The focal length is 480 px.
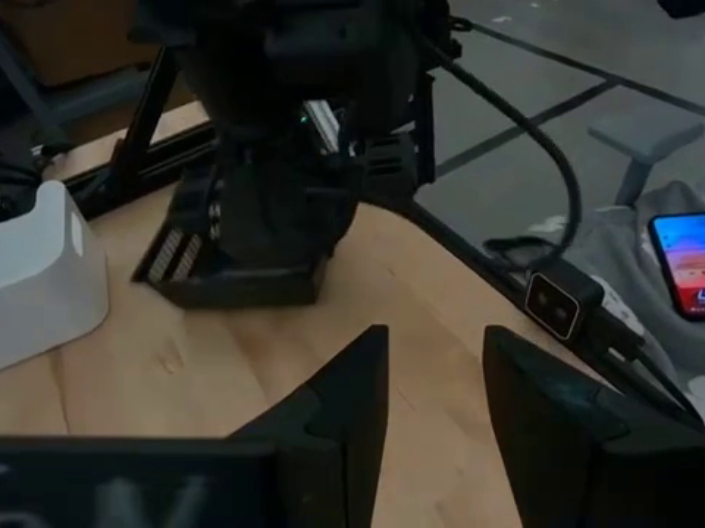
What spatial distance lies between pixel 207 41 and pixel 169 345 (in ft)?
0.869

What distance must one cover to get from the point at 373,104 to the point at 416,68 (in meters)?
0.033

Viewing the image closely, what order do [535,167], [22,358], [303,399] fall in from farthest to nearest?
[535,167] → [22,358] → [303,399]

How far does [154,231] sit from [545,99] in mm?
2251

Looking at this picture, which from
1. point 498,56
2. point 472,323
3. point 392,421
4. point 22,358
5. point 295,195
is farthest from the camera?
point 498,56

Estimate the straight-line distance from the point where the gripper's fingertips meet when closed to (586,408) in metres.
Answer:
0.046

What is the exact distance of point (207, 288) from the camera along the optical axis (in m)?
0.412

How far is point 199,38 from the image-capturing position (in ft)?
0.808

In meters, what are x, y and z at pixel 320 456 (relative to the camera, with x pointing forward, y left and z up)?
(0.051, 0.003, -0.021)

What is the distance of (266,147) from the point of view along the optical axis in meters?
0.300

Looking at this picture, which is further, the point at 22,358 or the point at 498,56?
the point at 498,56

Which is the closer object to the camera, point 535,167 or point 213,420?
point 213,420

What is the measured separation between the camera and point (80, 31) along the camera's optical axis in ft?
6.941

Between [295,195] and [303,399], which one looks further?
[295,195]

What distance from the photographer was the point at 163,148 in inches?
25.02

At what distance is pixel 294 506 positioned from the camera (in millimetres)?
39

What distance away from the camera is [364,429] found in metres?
0.071

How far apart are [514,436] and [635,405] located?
24 millimetres

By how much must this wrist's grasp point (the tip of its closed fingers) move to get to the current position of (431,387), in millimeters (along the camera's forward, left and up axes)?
(241, -38, -72)

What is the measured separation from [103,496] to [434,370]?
1.112 ft

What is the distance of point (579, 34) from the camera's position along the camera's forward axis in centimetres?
272.6

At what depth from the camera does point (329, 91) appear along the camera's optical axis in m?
0.254

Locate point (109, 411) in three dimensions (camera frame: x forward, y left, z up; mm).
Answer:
(385, 187, -115)

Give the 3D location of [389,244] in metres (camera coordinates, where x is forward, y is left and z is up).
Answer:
(0.465, -0.038, 0.019)

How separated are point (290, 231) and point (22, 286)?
241mm

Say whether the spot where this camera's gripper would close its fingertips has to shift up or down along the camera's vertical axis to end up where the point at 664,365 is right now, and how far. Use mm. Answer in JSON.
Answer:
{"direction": "down", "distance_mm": 53}

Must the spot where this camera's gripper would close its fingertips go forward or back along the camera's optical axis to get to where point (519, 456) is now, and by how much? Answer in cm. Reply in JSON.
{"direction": "back", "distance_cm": 2.7}
